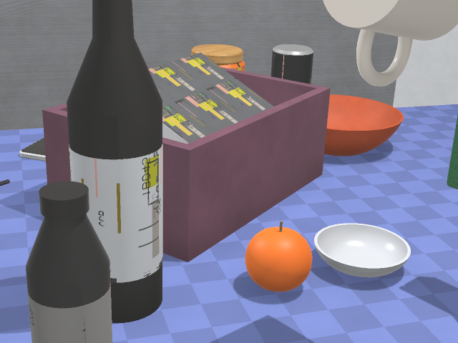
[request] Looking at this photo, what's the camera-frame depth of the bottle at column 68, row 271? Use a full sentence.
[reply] The camera depth at the bottle at column 68, row 271 is 41.6 cm.
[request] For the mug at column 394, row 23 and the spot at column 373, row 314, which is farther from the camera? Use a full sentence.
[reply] In terms of distance to the camera, between the mug at column 394, row 23 and the spot at column 373, row 314 the larger belongs to the spot at column 373, row 314.
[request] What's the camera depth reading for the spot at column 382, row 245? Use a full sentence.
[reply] Measured from the camera, the spot at column 382, row 245 is 70.9 cm away.
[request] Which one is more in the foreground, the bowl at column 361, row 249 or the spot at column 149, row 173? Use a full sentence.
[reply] Comparing the bowl at column 361, row 249 and the spot at column 149, row 173, the smaller distance from the camera belongs to the spot at column 149, row 173.
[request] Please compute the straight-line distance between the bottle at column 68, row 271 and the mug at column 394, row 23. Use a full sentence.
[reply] A string stretched from the bottle at column 68, row 271 to the mug at column 394, row 23 would measure 25.9 cm.
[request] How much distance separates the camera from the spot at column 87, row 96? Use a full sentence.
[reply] Seen from the camera, the spot at column 87, row 96 lies at a depth of 51.5 cm.
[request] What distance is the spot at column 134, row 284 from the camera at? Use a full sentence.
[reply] The distance between the lens and the spot at column 134, row 284 is 57.1 cm.
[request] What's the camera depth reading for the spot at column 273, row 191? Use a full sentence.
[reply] In this image, the depth of the spot at column 273, row 191 is roughly 80.4 cm.
